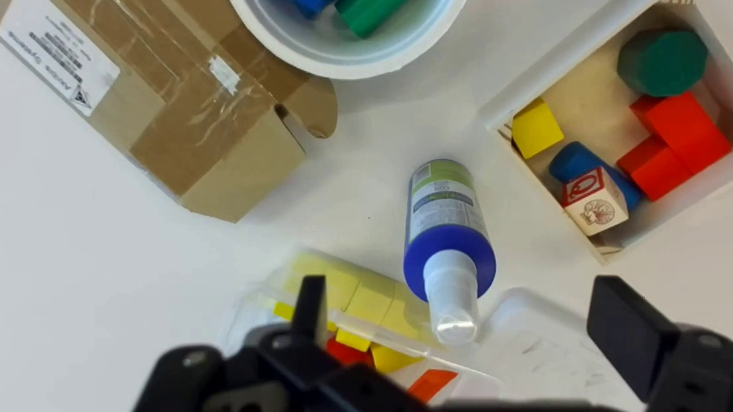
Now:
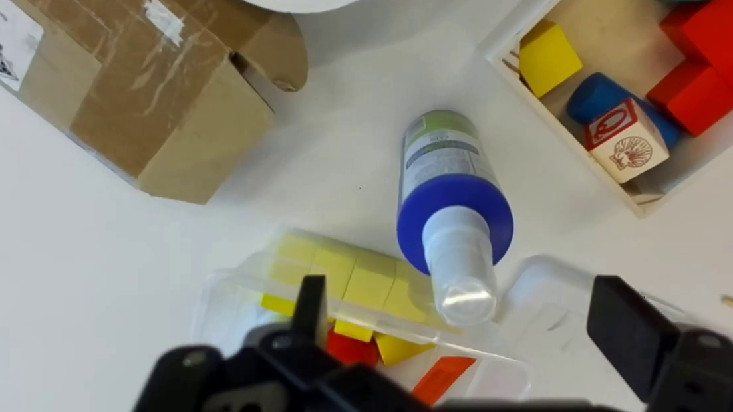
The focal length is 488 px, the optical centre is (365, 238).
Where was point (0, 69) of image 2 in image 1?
[77, 97]
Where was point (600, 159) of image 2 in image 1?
[573, 215]
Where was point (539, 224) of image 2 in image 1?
[520, 261]
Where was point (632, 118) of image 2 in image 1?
[600, 185]
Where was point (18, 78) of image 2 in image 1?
[91, 106]
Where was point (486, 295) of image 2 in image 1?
[470, 324]
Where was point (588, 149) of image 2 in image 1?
[563, 206]
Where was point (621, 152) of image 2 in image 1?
[590, 211]
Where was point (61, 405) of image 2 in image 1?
[75, 389]
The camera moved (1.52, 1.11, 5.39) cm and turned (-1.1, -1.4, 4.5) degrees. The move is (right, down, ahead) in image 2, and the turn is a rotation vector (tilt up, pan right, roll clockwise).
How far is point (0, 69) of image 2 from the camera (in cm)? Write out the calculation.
In image 1: (77, 97)
Lens distortion: small
Corrected for the turn = (77, 97) rotated by (1.1, 1.4, -4.5) degrees = (81, 111)
Shift in x = 81 - 0 = 81 px
Pixels from centre = 81 - 365 = -284 px
Depth = (focal length × move right - pixels from centre × move ahead) / shift = (488 × 1.52 - (-284) × 5.39) / 81 = (741.76 - (-1530.76)) / 81 = 2272.52 / 81 = 28.1 cm
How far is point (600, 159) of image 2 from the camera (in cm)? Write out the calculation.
In image 1: (573, 215)
Lens distortion: small
Corrected for the turn = (573, 215) rotated by (1.1, 1.4, -4.5) degrees = (585, 188)
Shift in y = 188 - 159 = 29 px
Pixels from centre = 188 - 238 = -50 px
Depth = (focal length × move down - pixels from centre × move ahead) / shift = (488 × 1.11 - (-50) × 5.39) / 29 = (541.68 - (-269.5)) / 29 = 811.18 / 29 = 28.0 cm
